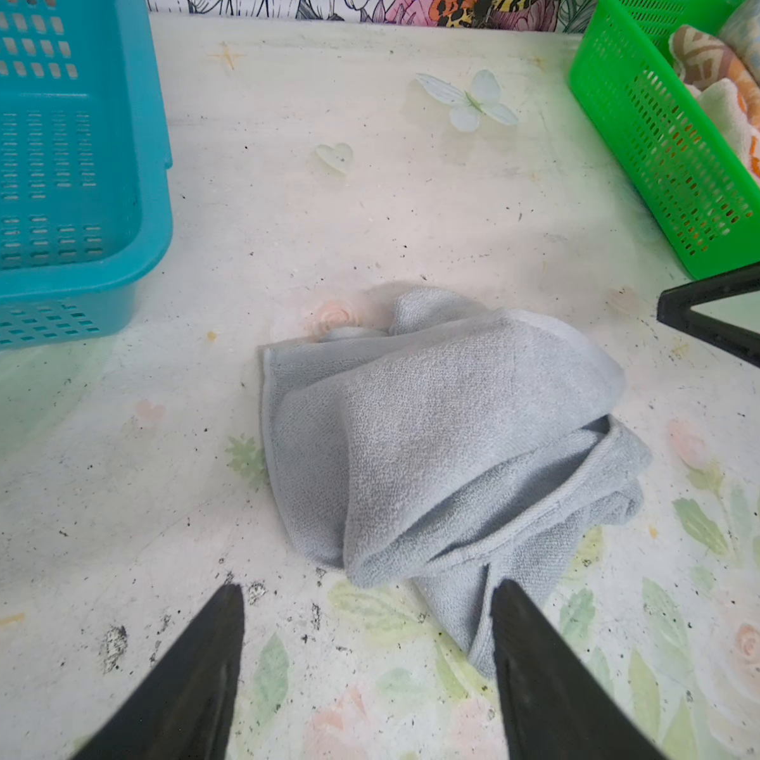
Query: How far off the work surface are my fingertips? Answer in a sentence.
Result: The tips are 17.0 centimetres up.
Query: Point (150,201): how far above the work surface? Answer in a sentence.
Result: It's 10.5 centimetres up.
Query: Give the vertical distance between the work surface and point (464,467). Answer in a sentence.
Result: Its height is 9.3 centimetres.
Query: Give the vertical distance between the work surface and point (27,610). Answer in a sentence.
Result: It's 0.0 centimetres up.
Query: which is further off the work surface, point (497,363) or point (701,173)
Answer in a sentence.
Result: Point (497,363) is higher.
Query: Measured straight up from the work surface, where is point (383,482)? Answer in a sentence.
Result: It's 8.0 centimetres up.
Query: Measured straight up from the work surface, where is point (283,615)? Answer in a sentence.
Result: Its height is 0.0 centimetres.
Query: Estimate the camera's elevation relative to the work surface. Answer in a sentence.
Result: It's 27.4 centimetres up.
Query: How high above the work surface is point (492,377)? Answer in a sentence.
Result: It's 9.4 centimetres up.
